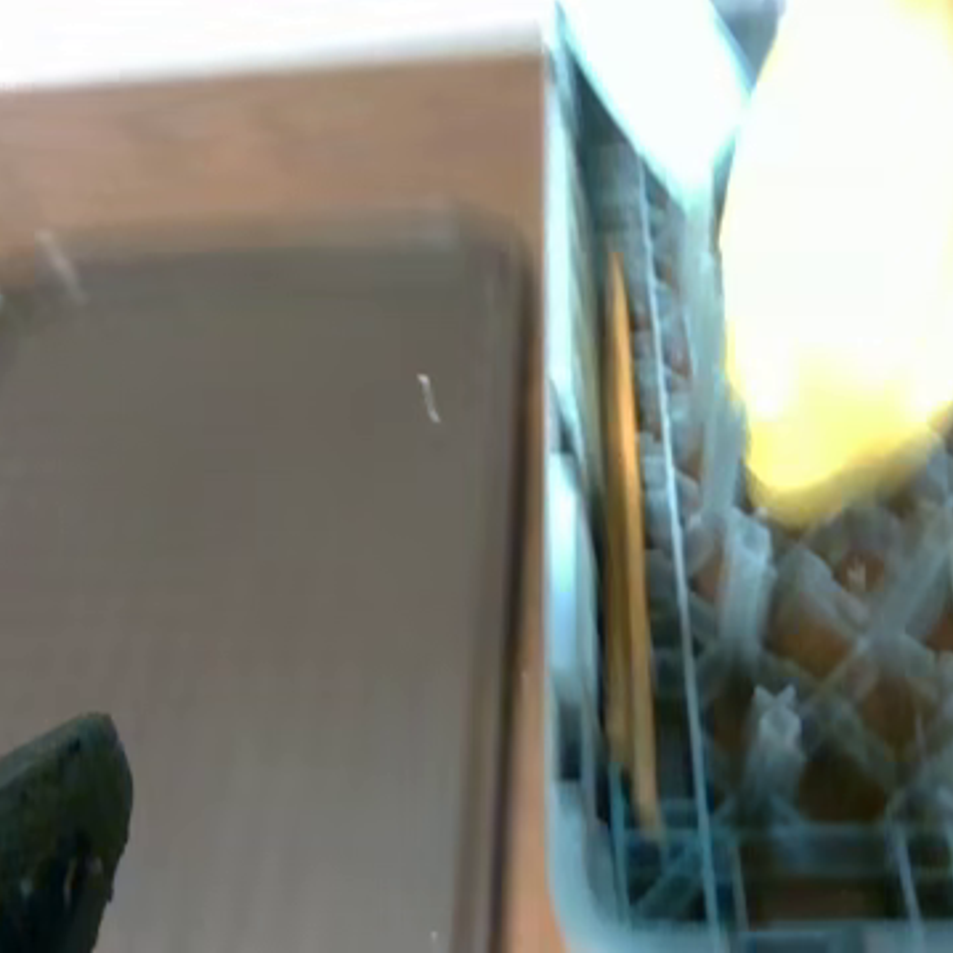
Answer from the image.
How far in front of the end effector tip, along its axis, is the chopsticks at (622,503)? around 22.9cm
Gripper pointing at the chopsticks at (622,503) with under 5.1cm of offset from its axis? no
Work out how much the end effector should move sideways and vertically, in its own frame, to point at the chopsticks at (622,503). right by 3.2cm, down by 7.9cm
